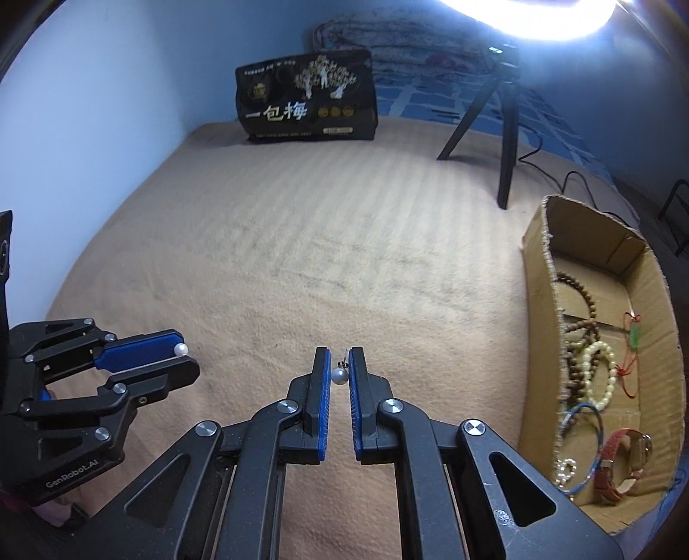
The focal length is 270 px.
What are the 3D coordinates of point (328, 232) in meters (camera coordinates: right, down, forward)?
(-0.010, -0.054, 0.259)

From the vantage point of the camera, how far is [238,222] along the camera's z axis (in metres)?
0.288

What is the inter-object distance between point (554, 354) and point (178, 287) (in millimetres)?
323

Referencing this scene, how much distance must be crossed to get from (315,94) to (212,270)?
30.9cm

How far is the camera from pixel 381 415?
0.248 ft

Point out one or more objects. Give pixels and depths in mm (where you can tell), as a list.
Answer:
- black snack bag [308,101]: 344 mm
- blue wall [86,108]
- watch [625,461]
- cardboard box [538,302]: 153 mm
- black tripod [508,121]: 213 mm

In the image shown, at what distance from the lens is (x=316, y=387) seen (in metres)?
0.090

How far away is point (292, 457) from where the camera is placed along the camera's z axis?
66 mm

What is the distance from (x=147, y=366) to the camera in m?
0.106

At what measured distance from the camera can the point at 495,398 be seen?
15.0 cm

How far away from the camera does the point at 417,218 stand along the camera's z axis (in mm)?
258

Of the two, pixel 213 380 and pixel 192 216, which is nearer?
pixel 213 380

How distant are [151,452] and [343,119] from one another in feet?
1.568

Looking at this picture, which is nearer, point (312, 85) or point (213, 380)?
point (213, 380)

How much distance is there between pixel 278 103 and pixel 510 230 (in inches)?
15.31

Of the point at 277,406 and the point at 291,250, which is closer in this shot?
the point at 277,406

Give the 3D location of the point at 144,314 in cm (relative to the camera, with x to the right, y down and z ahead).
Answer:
(-21.0, 3.0, 23.0)

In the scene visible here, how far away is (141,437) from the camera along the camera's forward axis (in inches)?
6.12
